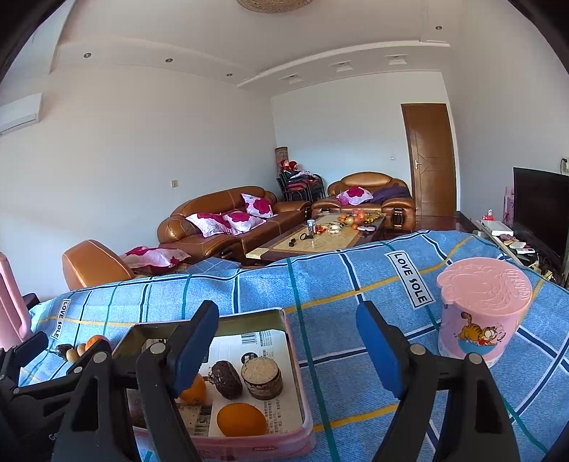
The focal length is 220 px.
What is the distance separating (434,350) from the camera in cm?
17.1

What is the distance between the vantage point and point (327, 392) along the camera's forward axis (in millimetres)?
160

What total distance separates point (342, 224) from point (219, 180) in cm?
209.6

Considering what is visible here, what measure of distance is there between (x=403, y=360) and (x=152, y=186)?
2781 millimetres

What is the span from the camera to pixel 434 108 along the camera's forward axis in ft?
9.50

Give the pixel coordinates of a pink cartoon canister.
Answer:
[481,313]

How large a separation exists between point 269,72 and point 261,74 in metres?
0.15

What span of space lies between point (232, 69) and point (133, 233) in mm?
2909

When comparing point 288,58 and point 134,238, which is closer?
point 134,238

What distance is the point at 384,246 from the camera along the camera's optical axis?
1.044 ft

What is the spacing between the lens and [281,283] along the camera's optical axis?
0.29 metres

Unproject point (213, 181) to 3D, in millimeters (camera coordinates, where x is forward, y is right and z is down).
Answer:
(3074, -1035, -730)

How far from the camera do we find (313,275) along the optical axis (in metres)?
0.28

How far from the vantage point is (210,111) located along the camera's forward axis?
2.96m

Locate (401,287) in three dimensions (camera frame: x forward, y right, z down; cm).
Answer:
(25.0, 15.1, 7.1)

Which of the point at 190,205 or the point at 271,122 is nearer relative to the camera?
the point at 190,205

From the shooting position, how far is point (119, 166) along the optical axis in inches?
72.75

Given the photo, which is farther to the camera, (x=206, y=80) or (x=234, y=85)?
(x=234, y=85)
